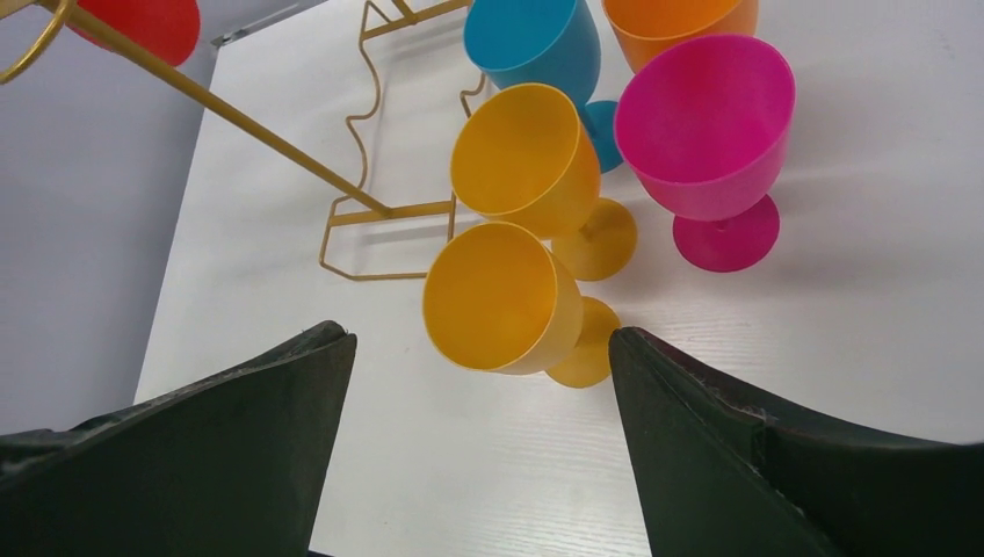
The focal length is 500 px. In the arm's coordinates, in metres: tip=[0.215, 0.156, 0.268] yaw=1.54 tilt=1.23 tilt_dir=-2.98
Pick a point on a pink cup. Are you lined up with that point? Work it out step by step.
Pink cup: pixel (708, 99)
Spot straight below the gripper: (653, 397)
Error right in the image ≈ 0.069 m
Error up in the image ≈ 0.156 m
Image right, in the arm's axes = (cos(yaw), sin(yaw)) = (cos(1.54), sin(1.54)) = (0.031, 1.000)
Image up, in the arm's axes = (-sin(yaw), cos(yaw)) = (-1.000, 0.031)
Move = error right × image right + error up × image up = 0.069 × (0.031, 1.000) + 0.156 × (-1.000, 0.031) = (-0.154, 0.074) m
Goal = tip + move = (0.215, 0.156) + (-0.154, 0.074) = (0.061, 0.230) m
Distance to move = √((-0.154)² + 0.074²) = 0.171 m
Lined up (within 0.02 m)? 0.171 ≥ 0.02, so no
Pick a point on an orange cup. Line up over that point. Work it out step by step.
Orange cup: pixel (653, 23)
Spot straight below the gripper: (653, 397)
Error right in the image ≈ 0.045 m
Error up in the image ≈ 0.222 m
Image right, in the arm's axes = (cos(yaw), sin(yaw)) = (cos(1.54), sin(1.54)) = (0.031, 1.000)
Image up, in the arm's axes = (-sin(yaw), cos(yaw)) = (-1.000, 0.031)
Move = error right × image right + error up × image up = 0.045 × (0.031, 1.000) + 0.222 × (-1.000, 0.031) = (-0.221, 0.052) m
Goal = tip + move = (0.215, 0.156) + (-0.221, 0.052) = (-0.006, 0.208) m
Distance to move = √((-0.221)² + 0.052²) = 0.227 m
Already lined up (within 0.02 m)? 0.227 ≥ 0.02, so no
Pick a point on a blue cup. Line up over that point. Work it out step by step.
Blue cup: pixel (530, 37)
Spot straight below the gripper: (653, 397)
Error right in the image ≈ -0.039 m
Error up in the image ≈ 0.246 m
Image right, in the arm's axes = (cos(yaw), sin(yaw)) = (cos(1.54), sin(1.54)) = (0.031, 1.000)
Image up, in the arm's axes = (-sin(yaw), cos(yaw)) = (-1.000, 0.031)
Move = error right × image right + error up × image up = -0.039 × (0.031, 1.000) + 0.246 × (-1.000, 0.031) = (-0.247, -0.031) m
Goal = tip + move = (0.215, 0.156) + (-0.247, -0.031) = (-0.032, 0.125) m
Distance to move = √((-0.247)² + (-0.031)²) = 0.249 m
Already lined up (within 0.02 m)? 0.249 ≥ 0.02, so no
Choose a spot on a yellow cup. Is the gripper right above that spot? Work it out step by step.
Yellow cup: pixel (514, 324)
Spot straight below the gripper: (653, 397)
Error right in the image ≈ -0.070 m
Error up in the image ≈ 0.045 m
Image right, in the arm's axes = (cos(yaw), sin(yaw)) = (cos(1.54), sin(1.54)) = (0.031, 1.000)
Image up, in the arm's axes = (-sin(yaw), cos(yaw)) = (-1.000, 0.031)
Move = error right × image right + error up × image up = -0.070 × (0.031, 1.000) + 0.045 × (-1.000, 0.031) = (-0.047, -0.069) m
Goal = tip + move = (0.215, 0.156) + (-0.047, -0.069) = (0.168, 0.087) m
Distance to move = √((-0.047)² + (-0.069)²) = 0.083 m
Lined up (within 0.02 m)? 0.083 ≥ 0.02, so no
